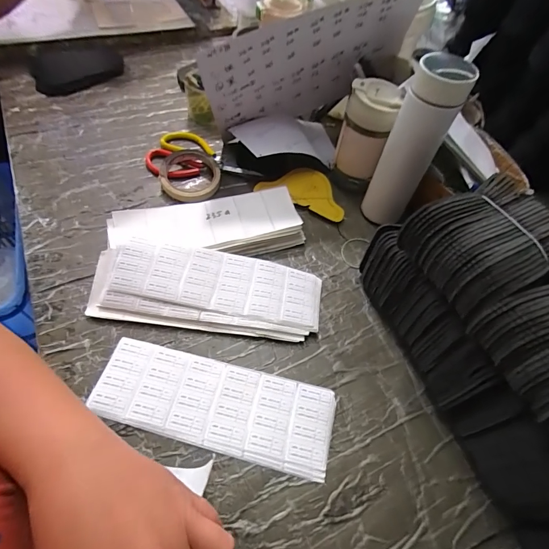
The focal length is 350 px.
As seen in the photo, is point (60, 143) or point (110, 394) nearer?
point (110, 394)

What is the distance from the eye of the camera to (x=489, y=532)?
335 mm

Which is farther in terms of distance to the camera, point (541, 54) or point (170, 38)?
point (170, 38)

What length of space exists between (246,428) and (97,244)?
1.045 ft

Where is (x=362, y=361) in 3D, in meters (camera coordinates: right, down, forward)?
(0.108, 0.106, 0.424)

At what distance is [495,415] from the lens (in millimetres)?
330

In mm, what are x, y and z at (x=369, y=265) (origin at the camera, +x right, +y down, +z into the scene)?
(125, -12, 460)

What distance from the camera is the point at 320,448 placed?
14.24 inches

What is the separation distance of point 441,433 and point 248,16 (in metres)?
0.78

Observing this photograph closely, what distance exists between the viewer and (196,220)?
1.607ft

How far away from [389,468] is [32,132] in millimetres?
726

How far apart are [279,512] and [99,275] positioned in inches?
12.95

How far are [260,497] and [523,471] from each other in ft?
0.79

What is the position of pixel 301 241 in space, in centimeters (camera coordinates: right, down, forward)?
(4.0, -4.8, 51.3)

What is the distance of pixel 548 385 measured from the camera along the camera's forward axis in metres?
0.27

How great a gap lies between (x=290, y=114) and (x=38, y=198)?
1.394ft

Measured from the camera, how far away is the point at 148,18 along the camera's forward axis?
2.672ft

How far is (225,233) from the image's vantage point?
1.591ft

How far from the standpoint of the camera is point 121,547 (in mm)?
204

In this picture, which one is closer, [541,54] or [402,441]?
[402,441]

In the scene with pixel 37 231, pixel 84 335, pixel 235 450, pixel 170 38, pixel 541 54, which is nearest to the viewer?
pixel 235 450

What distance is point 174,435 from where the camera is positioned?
1.173ft

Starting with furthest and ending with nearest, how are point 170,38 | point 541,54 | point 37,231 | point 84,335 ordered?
point 170,38, point 541,54, point 37,231, point 84,335
